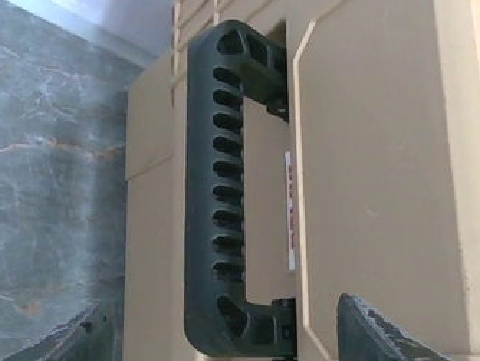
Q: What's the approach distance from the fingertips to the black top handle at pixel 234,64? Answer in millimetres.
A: 122
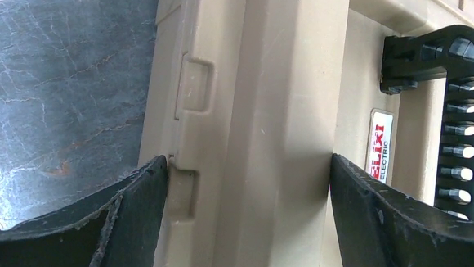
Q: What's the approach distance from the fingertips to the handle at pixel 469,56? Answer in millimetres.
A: 35
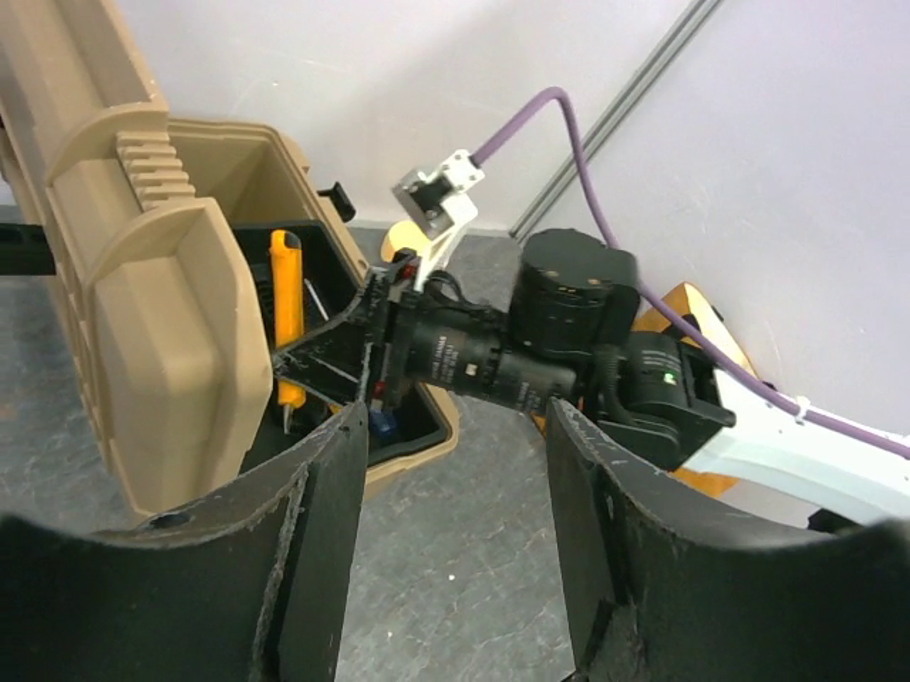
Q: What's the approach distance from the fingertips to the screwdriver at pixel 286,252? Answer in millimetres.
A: 208
